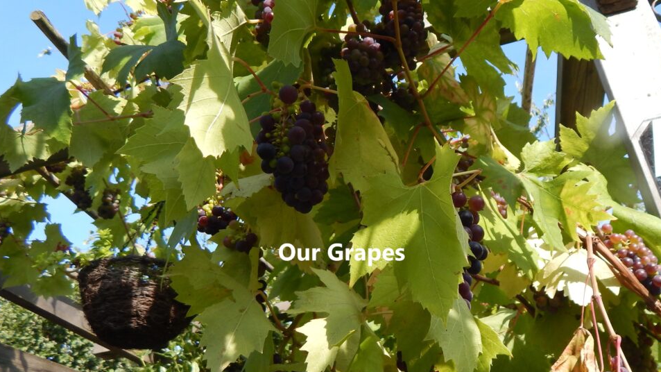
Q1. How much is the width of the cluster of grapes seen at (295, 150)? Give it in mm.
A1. Approximately 78 mm

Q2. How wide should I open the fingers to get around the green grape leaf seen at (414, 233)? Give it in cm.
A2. Approximately 14.3 cm

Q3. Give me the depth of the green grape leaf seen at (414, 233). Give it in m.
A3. Approximately 0.856 m

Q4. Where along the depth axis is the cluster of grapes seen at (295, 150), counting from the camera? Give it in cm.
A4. Approximately 90.9 cm

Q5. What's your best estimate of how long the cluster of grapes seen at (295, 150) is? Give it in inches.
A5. Approximately 5.6 in

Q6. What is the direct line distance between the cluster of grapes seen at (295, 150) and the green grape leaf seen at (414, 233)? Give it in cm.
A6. Approximately 16.3 cm

